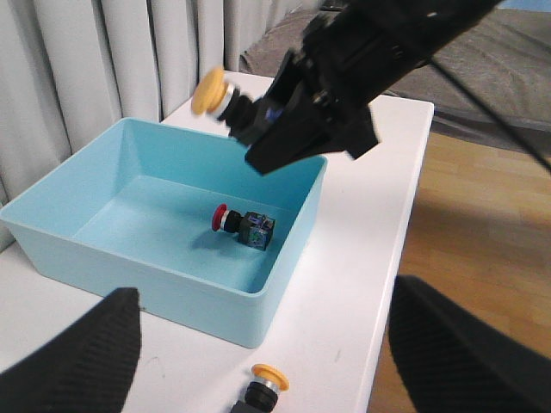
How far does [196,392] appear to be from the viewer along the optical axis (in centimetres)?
39.8

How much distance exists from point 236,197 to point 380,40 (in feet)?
1.218

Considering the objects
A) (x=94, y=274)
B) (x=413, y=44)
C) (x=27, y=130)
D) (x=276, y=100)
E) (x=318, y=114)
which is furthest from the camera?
(x=27, y=130)

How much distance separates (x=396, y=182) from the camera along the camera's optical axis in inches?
25.04

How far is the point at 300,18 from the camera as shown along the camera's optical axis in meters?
1.087

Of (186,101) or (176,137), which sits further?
(186,101)

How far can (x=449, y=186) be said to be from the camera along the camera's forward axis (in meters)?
1.651

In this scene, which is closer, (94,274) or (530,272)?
(94,274)

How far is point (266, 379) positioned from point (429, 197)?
1.355 m

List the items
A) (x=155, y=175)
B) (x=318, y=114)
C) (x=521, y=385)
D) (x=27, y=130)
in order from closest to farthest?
(x=521, y=385) → (x=318, y=114) → (x=27, y=130) → (x=155, y=175)

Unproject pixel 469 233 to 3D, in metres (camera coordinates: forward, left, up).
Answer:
(1.464, -0.667, -0.159)

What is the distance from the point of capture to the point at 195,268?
19.72 inches

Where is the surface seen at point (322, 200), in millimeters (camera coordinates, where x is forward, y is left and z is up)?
(602, -66, -18)

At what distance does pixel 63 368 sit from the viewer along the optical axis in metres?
0.069

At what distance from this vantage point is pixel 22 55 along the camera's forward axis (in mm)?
465

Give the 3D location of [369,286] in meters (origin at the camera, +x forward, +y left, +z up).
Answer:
(0.493, -0.109, -0.116)

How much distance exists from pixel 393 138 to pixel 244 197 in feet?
0.966

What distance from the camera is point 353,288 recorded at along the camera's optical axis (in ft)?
1.606

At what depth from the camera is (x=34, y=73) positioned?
0.494 meters

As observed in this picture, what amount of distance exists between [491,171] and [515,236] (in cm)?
36.0

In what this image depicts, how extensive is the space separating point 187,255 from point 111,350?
1.437 ft

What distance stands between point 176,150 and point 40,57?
19.3cm
